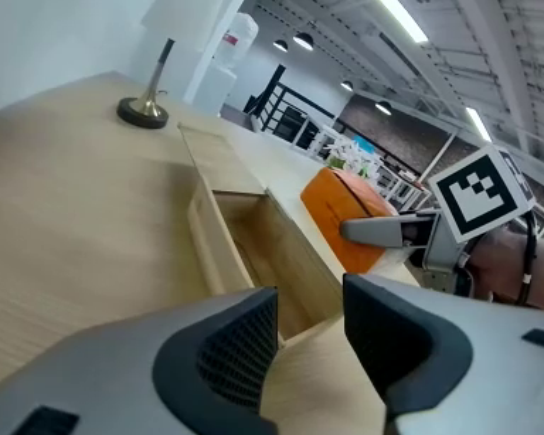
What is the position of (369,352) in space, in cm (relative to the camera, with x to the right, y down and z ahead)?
(3.9, 6.1, 8.3)

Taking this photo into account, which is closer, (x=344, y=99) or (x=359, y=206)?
(x=359, y=206)

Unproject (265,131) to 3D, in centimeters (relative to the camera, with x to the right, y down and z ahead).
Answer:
(-14.6, -155.7, 367.6)

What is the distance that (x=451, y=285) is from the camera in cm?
15.9

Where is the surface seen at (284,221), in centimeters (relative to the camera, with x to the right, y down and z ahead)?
(1.7, 0.7, 31.4)

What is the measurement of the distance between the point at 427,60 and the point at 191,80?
398.7 centimetres

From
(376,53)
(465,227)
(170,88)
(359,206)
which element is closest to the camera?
(465,227)

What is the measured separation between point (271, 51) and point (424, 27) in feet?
12.454

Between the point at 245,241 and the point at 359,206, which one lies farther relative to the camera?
the point at 245,241

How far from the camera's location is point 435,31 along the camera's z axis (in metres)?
1.732

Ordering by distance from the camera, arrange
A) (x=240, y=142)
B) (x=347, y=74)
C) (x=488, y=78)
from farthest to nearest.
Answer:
(x=347, y=74)
(x=488, y=78)
(x=240, y=142)

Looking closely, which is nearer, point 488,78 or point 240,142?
point 240,142

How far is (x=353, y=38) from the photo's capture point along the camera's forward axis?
3.362 meters

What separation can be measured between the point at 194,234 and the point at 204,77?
1581 millimetres

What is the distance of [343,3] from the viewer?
8.166 ft

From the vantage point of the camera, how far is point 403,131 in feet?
13.703

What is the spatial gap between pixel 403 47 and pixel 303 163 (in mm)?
3562

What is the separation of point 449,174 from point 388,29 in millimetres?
3864

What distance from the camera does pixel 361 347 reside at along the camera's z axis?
0.291 ft

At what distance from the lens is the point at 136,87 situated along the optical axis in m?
0.582

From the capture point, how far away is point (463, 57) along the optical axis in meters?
1.787

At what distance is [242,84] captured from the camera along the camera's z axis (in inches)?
190.09

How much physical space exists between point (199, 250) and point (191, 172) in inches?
7.98
